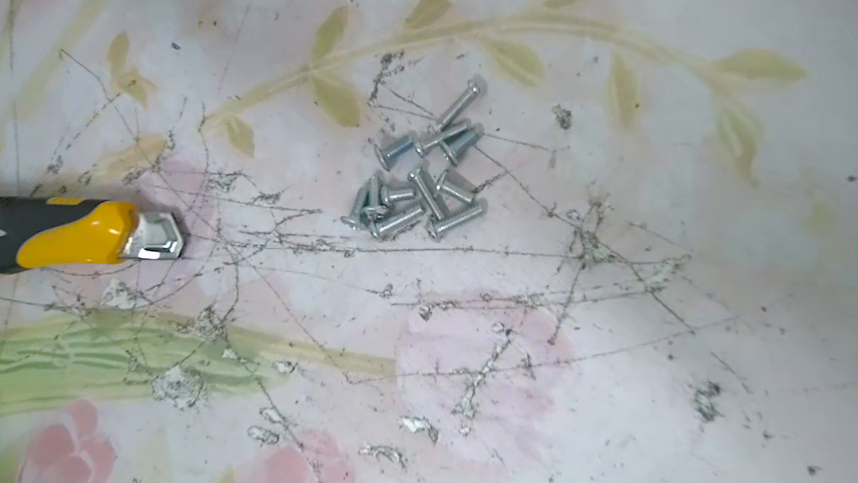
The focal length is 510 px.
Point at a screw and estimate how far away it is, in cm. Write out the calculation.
Location: (440, 228)
Edges: (428, 233), (486, 206)
Apparent size = √((486 − 428)² + (233 − 206)²) = 64 px
Real size ≈ 2.5 cm
Depth = focal length × real size ÷ apparent size = 510 × 2.5 ÷ 64 = 19.9 cm
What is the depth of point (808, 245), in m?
0.176
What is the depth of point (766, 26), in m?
0.181
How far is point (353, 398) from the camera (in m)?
0.215
